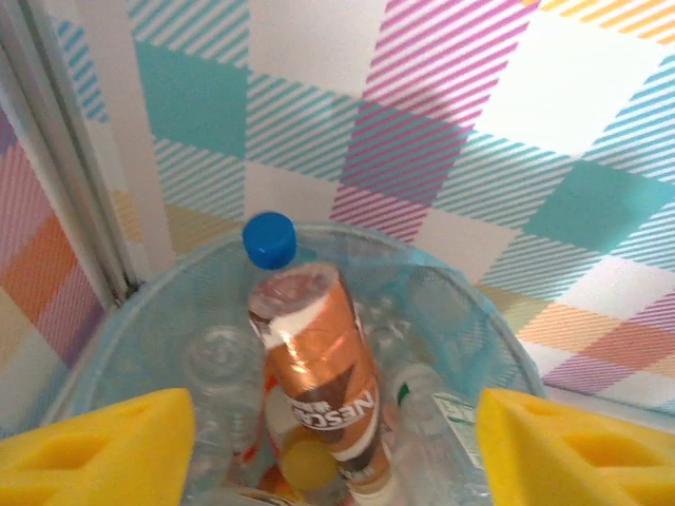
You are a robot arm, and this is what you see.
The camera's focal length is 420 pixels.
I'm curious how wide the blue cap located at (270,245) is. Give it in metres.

0.029 m

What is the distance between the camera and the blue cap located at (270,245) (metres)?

0.228 m

